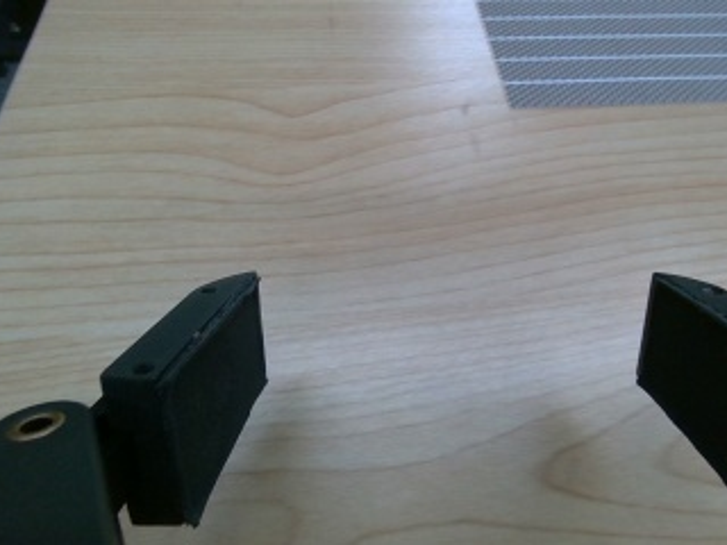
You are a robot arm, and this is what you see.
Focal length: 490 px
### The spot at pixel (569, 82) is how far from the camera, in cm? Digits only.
17.0

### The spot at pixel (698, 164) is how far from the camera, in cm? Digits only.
15.0

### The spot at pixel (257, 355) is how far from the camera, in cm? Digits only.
9.3

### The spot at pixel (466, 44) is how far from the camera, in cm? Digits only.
18.0

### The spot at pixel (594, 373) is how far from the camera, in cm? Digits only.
11.7

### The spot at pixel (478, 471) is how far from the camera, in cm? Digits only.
10.7

